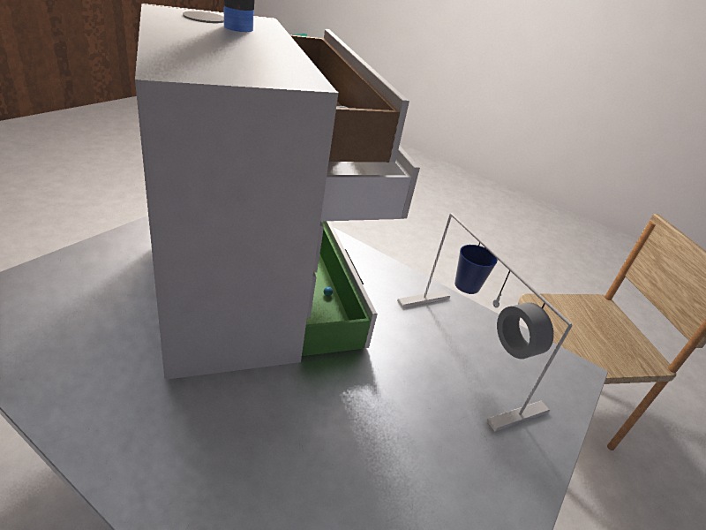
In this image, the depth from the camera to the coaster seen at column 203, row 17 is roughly 1031 mm.
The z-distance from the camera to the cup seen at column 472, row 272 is 1090 mm.
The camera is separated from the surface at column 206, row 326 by 975 mm.
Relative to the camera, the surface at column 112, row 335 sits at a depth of 1103 mm.
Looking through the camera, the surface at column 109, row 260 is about 1310 mm away.
